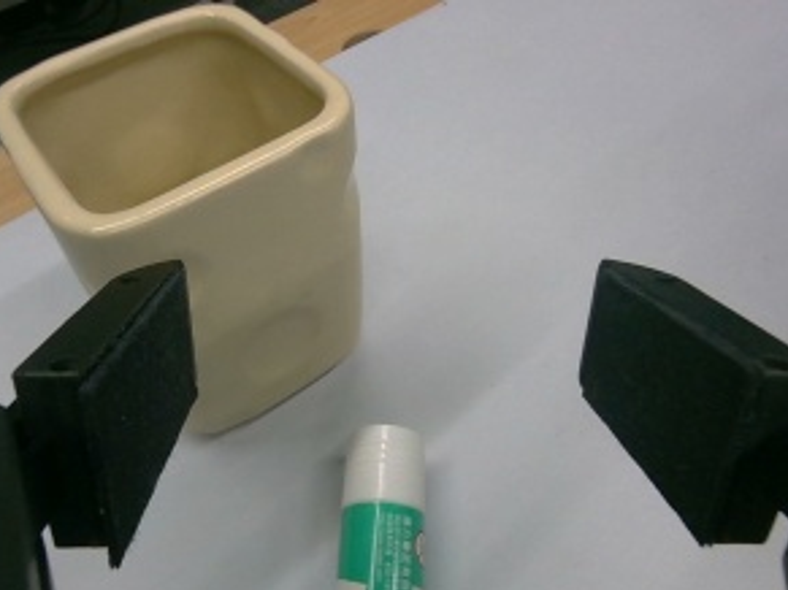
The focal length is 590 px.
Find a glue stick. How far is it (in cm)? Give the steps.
Location: (380, 539)
Edges: (339, 537), (423, 537)
Size in pixels = 423 - 339 = 84 px
Real size: about 2.4 cm
Distance = focal length * real size / size in pixels = 590 * 2.4 / 84 = 16.9 cm
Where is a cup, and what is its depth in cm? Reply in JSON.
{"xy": [209, 215], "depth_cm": 13.6}
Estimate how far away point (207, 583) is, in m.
0.18
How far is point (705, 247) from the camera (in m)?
0.26
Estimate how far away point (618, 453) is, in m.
0.20
